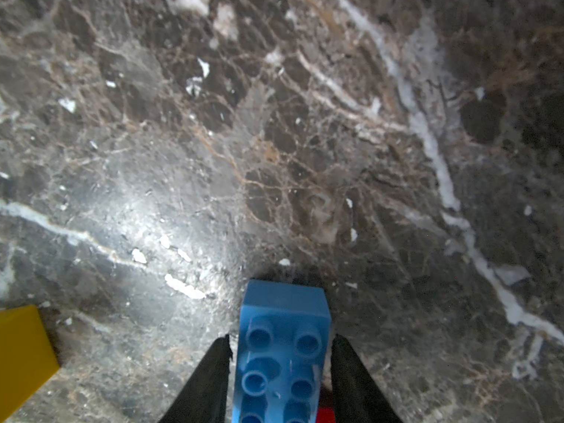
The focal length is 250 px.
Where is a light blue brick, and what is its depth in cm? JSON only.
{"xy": [285, 318], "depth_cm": 8.5}
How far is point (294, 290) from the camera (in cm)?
9.7
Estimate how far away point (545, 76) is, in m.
0.087
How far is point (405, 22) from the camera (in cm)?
8.5
